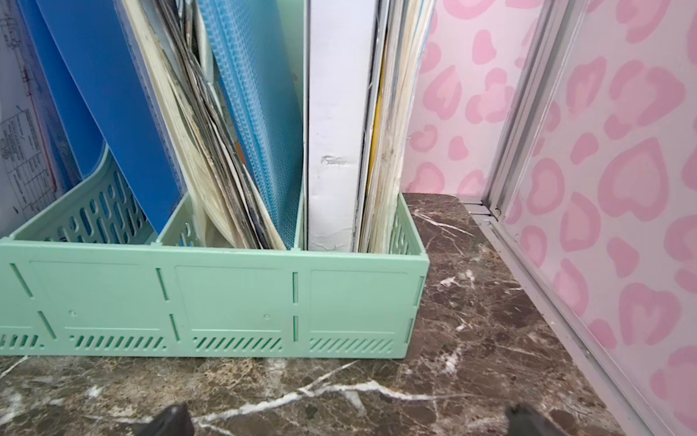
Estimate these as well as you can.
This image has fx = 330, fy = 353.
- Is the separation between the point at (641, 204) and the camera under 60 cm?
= yes
